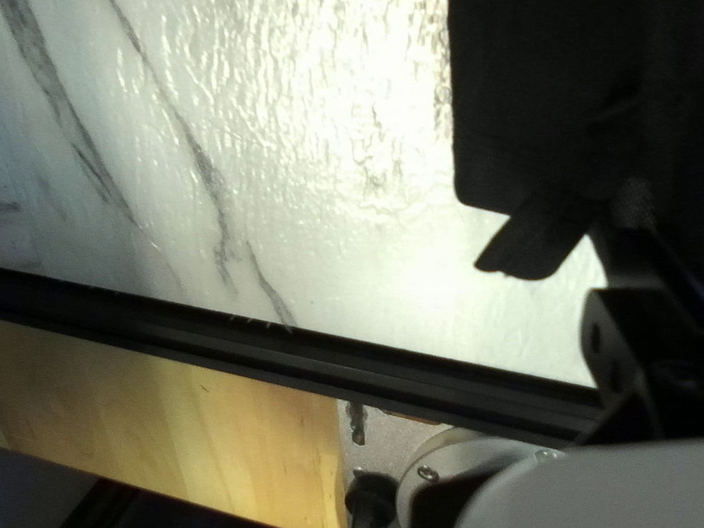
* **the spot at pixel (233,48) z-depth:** 25 cm
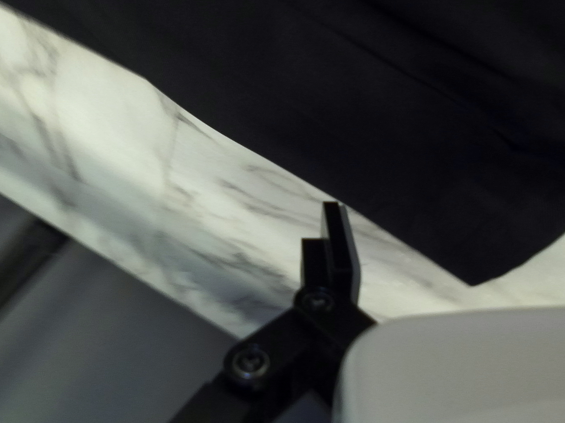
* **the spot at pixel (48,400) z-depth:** 49 cm
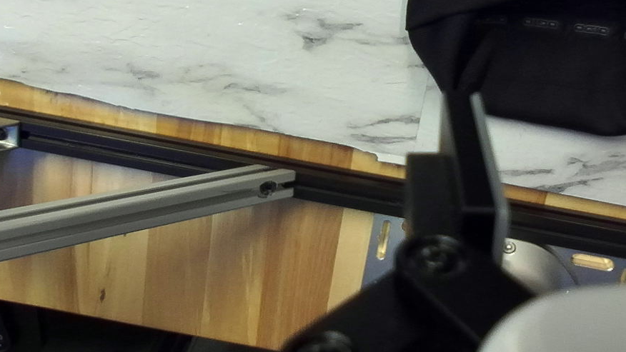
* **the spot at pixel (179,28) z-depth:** 49 cm
